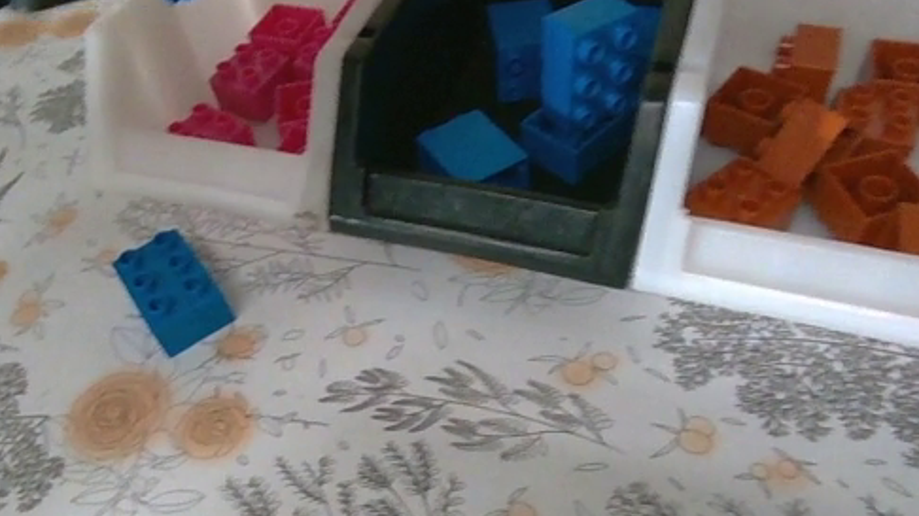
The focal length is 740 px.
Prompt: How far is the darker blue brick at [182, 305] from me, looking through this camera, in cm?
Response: Roughly 29.5 cm

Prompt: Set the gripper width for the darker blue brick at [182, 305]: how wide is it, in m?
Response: Roughly 0.031 m

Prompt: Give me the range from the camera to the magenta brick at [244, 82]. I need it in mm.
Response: Roughly 372 mm

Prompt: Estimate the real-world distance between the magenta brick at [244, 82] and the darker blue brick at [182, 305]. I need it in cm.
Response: Roughly 13.8 cm

